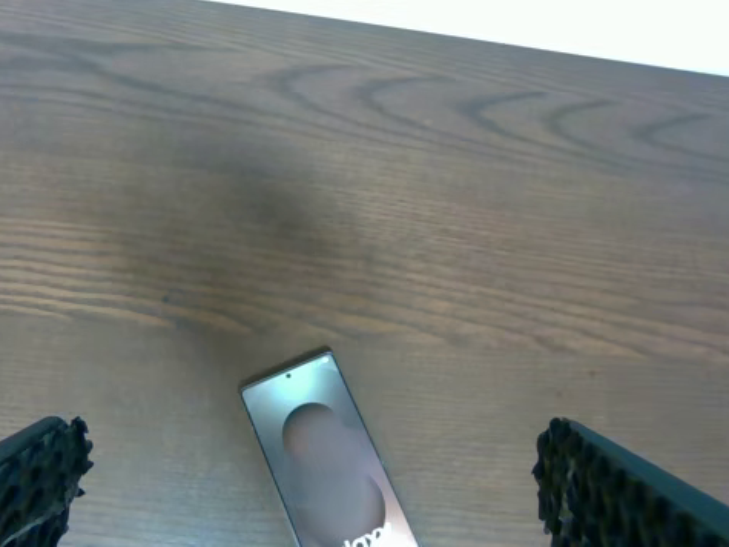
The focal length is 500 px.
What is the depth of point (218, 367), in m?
0.380
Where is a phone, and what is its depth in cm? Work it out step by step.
Position in the image: (341, 501)
Endpoints: (278, 487), (372, 445)
Apparent size = sqrt((372 - 278)^2 + (487 - 445)^2) = 103 px
Real size: about 7.3 cm
Distance = focal length * real size / apparent size = 500 * 7.3 / 103 = 35.4 cm
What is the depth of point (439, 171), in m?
0.479
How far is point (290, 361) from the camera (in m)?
0.389
